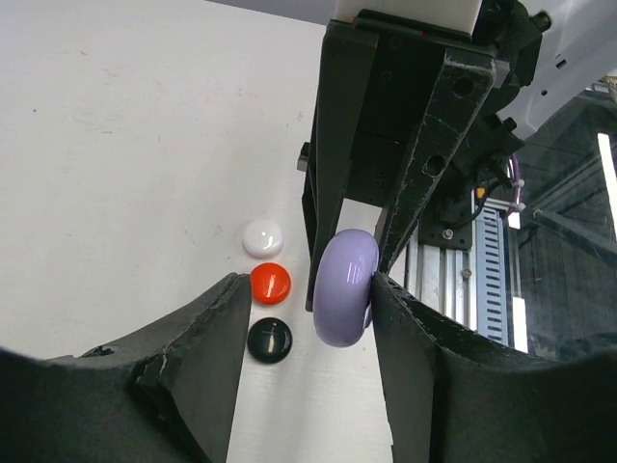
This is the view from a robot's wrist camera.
Is the spot at (474, 384) at a shallower depth than the spot at (301, 308)?
(1) No (2) Yes
Answer:
2
how far away is the spot at (120, 135) from the camera in this shot
(1) 50.0 centimeters (2) 11.9 centimeters (3) 24.4 centimeters
Answer:
1
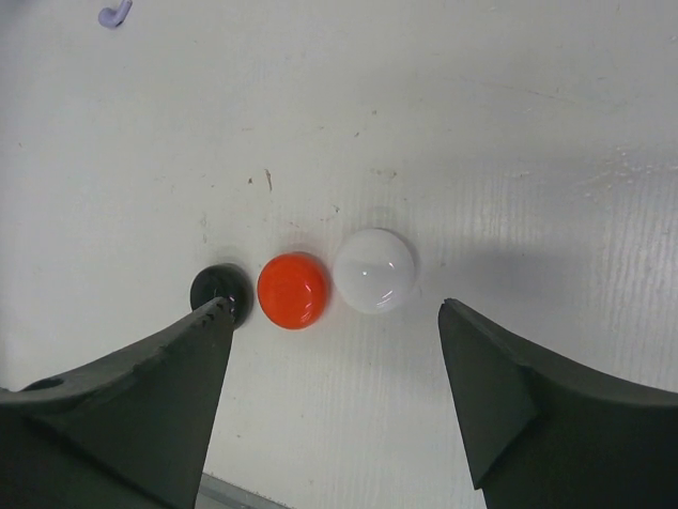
Is the spot at (415, 412) at a shallower depth than the spot at (271, 495)?
(1) Yes (2) No
Answer:
1
how far away is the spot at (410, 156) from the camera in this shot
(1) 6.9 centimeters (2) 24.1 centimeters (3) 3.7 centimeters (4) 12.9 centimeters
Answer:
2
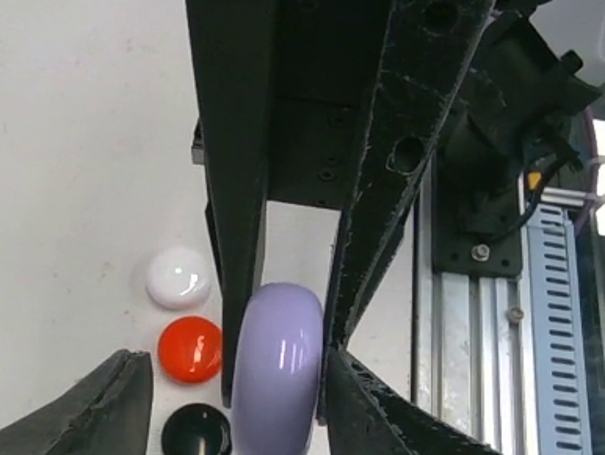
Is the spot at (568, 121) at a shallower depth than the spot at (218, 35)?
(1) Yes (2) No
Answer:
2
how far away is the spot at (422, 2) from the camera in this shot
(1) 14.1 centimeters (2) 9.4 centimeters (3) 21.3 centimeters
Answer:
1
